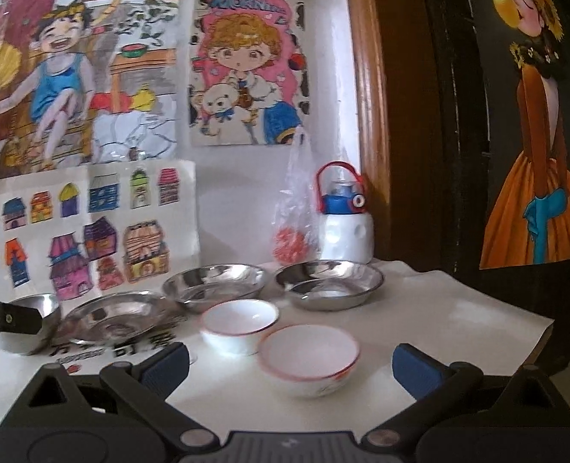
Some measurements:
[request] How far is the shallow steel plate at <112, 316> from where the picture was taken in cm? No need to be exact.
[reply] 39 centimetres or so.
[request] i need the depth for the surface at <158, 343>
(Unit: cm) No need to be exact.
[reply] About 34 centimetres.
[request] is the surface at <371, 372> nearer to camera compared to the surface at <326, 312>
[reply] Yep.
